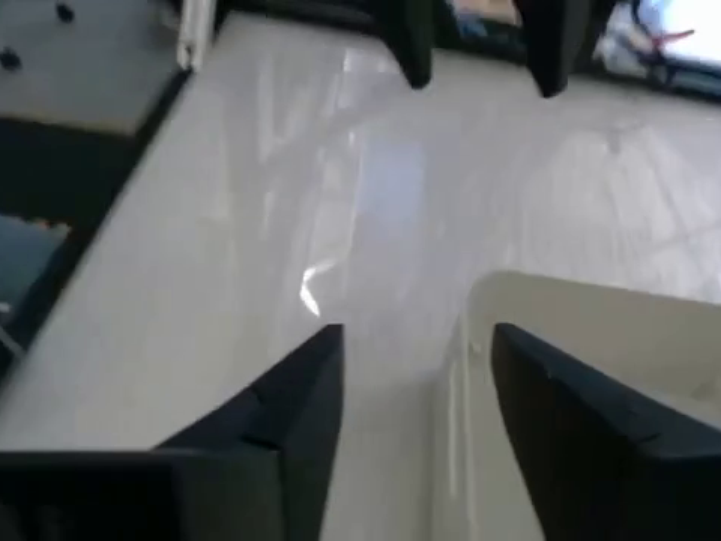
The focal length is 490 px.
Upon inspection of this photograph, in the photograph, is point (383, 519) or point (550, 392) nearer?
point (550, 392)

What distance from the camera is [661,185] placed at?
41.6cm

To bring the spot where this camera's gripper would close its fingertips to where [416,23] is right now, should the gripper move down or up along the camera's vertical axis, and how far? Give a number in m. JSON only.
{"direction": "up", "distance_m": 0.097}

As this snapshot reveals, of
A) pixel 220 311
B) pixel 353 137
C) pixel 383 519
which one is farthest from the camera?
pixel 353 137

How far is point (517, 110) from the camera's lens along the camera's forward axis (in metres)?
0.461

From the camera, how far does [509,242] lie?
350mm

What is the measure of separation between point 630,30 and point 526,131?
0.253 m

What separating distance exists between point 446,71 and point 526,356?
0.458 m

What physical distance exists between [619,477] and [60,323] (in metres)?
0.286

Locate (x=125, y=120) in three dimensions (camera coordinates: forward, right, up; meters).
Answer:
(0.383, -0.179, 0.115)

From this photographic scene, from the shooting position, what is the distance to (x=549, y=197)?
1.268 ft

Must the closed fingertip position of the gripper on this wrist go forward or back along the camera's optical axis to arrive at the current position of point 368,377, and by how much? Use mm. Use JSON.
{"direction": "forward", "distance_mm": 163}

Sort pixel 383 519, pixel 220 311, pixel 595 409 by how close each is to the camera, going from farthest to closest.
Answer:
pixel 220 311 > pixel 383 519 > pixel 595 409

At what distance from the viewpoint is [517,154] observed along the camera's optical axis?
0.417 m

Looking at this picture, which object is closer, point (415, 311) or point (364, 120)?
point (415, 311)

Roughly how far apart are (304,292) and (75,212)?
0.515 feet

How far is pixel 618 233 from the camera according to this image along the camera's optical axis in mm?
369

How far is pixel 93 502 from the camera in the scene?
3.6 centimetres

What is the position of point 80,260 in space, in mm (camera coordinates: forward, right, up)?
(298, -165, 6)

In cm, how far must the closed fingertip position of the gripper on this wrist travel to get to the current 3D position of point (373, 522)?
15.5

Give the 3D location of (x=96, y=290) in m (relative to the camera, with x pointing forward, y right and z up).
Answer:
(0.286, -0.150, -0.012)

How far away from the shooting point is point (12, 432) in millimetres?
235

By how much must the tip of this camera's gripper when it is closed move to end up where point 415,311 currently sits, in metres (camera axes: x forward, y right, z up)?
(0.194, 0.018, -0.007)

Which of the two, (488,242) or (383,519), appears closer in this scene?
(383,519)

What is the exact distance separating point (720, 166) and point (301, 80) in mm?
404

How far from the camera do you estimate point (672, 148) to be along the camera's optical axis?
17.87 inches

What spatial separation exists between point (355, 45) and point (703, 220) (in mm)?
362
